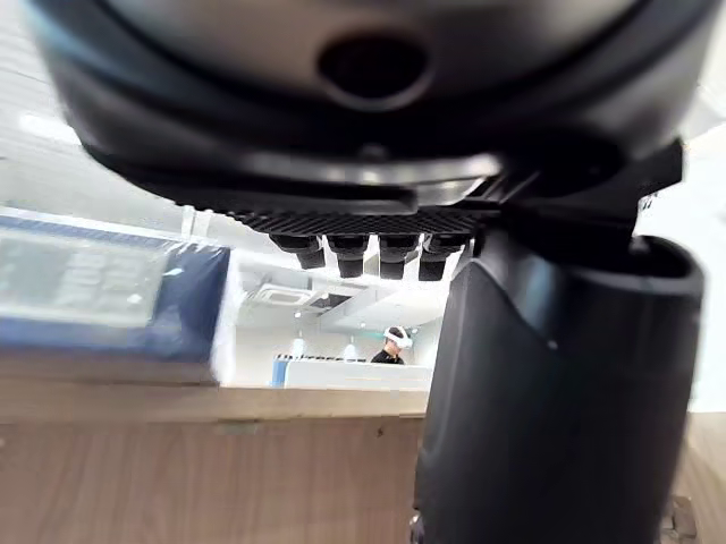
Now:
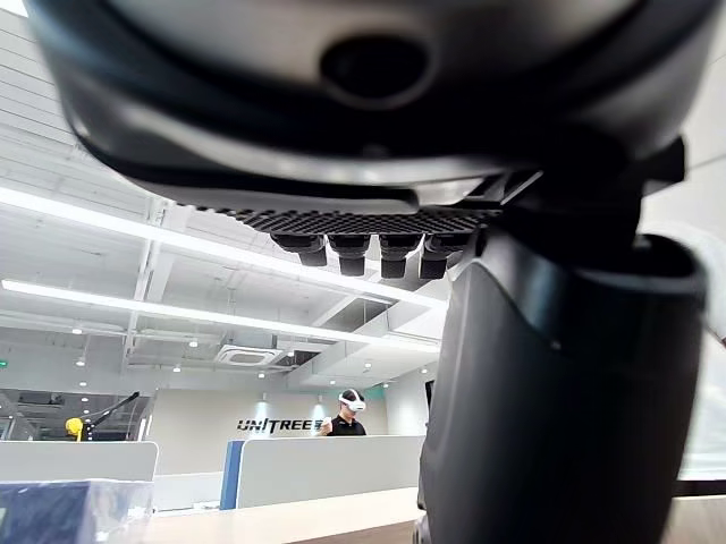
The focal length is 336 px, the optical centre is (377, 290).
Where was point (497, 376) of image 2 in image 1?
on the gripper
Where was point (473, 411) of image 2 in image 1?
on the gripper
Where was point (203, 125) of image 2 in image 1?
on the gripper
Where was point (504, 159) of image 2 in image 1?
on the gripper
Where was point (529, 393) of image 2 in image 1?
on the gripper
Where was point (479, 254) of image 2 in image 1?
on the gripper
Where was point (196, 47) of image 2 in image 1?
on the gripper
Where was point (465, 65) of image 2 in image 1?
on the gripper
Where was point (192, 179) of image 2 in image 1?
on the gripper
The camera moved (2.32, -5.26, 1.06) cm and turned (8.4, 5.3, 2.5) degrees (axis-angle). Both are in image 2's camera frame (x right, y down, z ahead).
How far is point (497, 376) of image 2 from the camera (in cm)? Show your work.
Match in image 1: it moves with the camera, so can't triangulate
Estimated depth ≈ 5.7 cm
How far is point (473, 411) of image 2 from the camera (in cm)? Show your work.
Match in image 1: it moves with the camera, so can't triangulate
Estimated depth ≈ 6.1 cm
